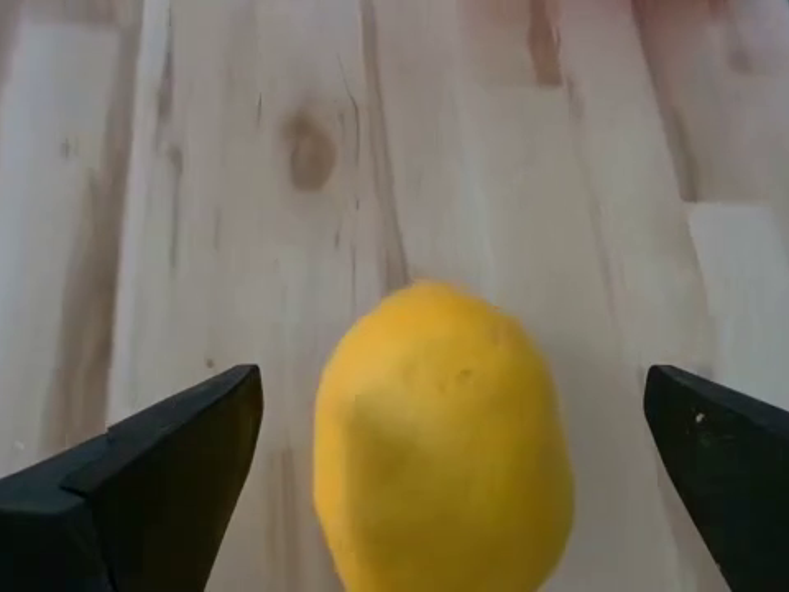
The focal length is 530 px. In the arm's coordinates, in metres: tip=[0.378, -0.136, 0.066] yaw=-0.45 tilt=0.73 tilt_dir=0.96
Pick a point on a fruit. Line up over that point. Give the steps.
Fruit: pixel (441, 434)
Spot straight below the gripper: (449, 403)
Gap right in the image: about -0.001 m
Gap up in the image: about -0.006 m
Image right, in the arm's axes = (cos(yaw), sin(yaw)) = (cos(-0.45), sin(-0.45)) = (0.900, -0.435)
Image up, in the arm's axes = (-sin(yaw), cos(yaw)) = (0.435, 0.900)
Move = gap right * image right + gap up * image up = -0.001 * (0.900, -0.435) + (-0.006) * (0.435, 0.900) = (-0.004, -0.005) m
Target = tip + move = (0.378, -0.136) + (-0.004, -0.005) = (0.374, -0.141) m
Distance to move = sqrt((-0.004)^2 + (-0.005)^2) = 0.006 m
Lined up before moving (within 0.02 m)? 0.006 < 0.02, so yes
